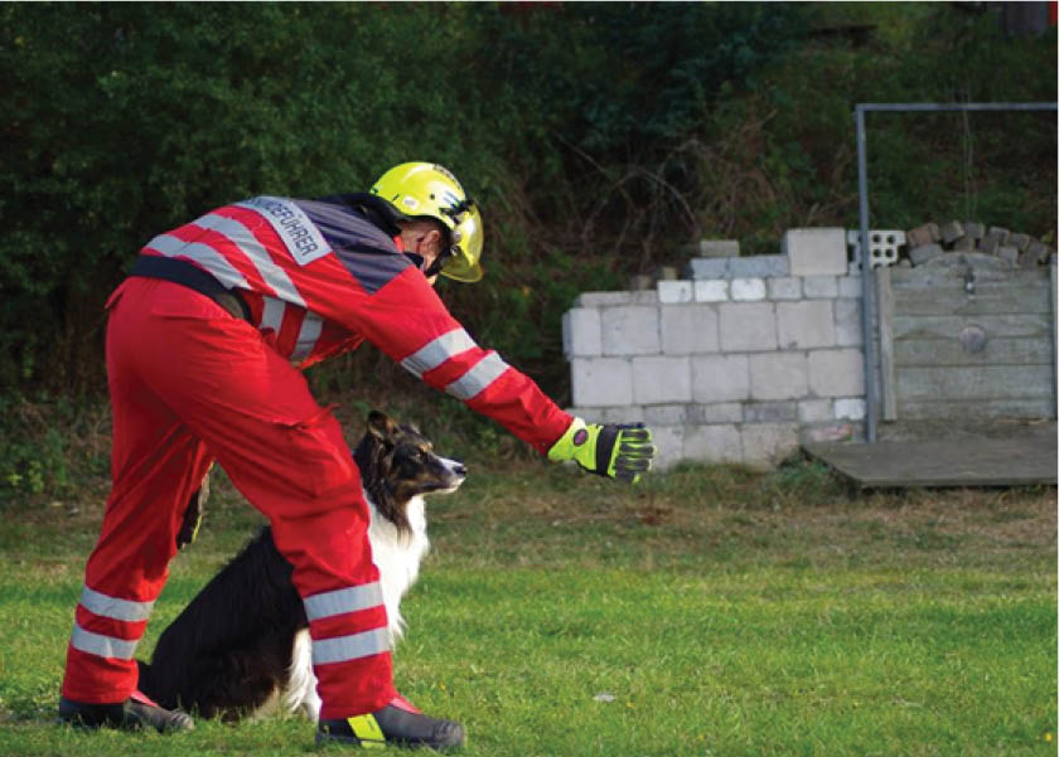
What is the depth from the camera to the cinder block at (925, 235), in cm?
1511.7
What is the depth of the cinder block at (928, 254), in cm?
1510.2
